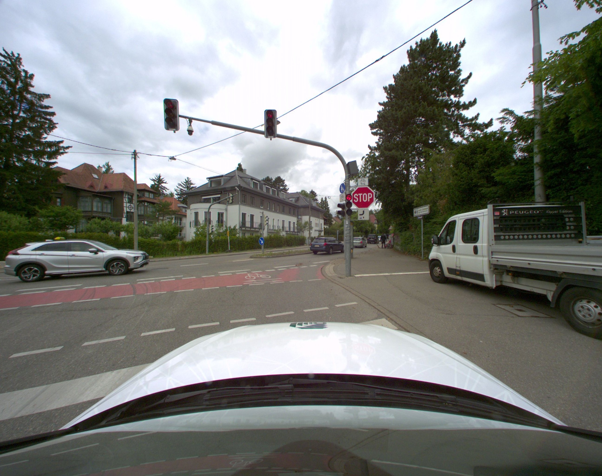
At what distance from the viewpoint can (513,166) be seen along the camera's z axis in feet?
25.6

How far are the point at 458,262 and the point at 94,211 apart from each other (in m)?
52.7

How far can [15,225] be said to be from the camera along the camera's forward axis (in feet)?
70.1

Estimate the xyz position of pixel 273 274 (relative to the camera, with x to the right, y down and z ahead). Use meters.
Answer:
(-1.31, 1.57, 9.36)

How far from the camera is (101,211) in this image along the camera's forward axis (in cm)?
4034

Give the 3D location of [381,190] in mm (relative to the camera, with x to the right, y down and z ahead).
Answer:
(6688, -4038, 19728)

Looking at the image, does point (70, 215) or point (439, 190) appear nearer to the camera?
point (439, 190)

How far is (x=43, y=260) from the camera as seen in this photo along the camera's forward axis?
9045 millimetres

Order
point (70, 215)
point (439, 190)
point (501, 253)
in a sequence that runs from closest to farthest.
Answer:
point (501, 253) < point (439, 190) < point (70, 215)

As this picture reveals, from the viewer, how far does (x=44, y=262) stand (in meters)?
9.04

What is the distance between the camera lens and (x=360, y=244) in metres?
29.5

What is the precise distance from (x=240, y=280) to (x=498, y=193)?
32.4 ft

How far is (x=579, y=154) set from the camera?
5.80 m

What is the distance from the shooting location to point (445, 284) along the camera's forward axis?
6.93 m

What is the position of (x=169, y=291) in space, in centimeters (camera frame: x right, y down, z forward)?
(-392, 157, 651)

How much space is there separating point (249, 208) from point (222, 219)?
457 cm

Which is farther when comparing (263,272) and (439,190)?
(439,190)

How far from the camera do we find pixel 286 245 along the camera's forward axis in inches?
1409

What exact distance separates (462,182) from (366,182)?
398cm

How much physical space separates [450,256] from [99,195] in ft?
173

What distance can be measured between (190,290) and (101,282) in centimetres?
456

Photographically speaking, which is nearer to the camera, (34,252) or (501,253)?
(501,253)

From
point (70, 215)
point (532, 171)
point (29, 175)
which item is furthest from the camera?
point (29, 175)
